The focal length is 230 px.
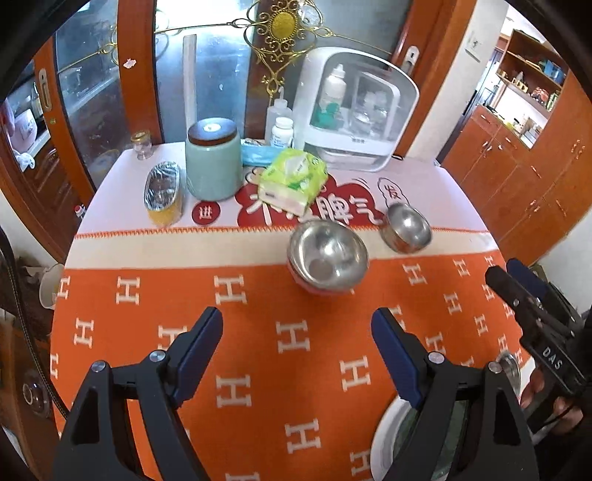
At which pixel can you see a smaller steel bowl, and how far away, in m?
(407,228), 0.430 m

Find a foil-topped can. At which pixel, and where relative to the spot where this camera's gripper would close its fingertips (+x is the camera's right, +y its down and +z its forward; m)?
(163, 196), offset (-0.229, -0.130, 0.214)

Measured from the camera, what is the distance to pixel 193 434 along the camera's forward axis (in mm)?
203

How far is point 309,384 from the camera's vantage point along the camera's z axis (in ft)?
0.898

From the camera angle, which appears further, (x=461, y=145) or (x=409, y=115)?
(x=461, y=145)

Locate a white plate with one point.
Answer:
[385,440]

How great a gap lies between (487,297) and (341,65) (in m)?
0.639

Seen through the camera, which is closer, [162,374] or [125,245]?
[162,374]

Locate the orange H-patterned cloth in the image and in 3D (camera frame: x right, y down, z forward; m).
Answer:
[259,370], at (-0.047, 0.160, 0.273)

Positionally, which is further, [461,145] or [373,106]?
[461,145]

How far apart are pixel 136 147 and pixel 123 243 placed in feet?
0.921

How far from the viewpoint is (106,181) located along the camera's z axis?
0.400 meters

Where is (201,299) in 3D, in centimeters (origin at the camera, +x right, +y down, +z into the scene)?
(-13.7, 7.1, 31.2)

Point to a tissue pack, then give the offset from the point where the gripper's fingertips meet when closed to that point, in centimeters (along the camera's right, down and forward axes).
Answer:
[292,181], offset (-0.3, -15.7, 26.1)

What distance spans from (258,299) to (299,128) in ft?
1.194

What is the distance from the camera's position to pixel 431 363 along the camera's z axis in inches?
2.63

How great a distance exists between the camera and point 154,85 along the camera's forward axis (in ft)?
1.195

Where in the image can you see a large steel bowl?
[511, 368]

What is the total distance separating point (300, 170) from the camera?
40.7 centimetres

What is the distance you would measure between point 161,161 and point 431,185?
78.7 centimetres

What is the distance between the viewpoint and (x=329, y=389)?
27.3cm

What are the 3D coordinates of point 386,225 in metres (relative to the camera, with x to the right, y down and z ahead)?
(0.172, -0.048, 0.402)

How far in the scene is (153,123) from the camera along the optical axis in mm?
446
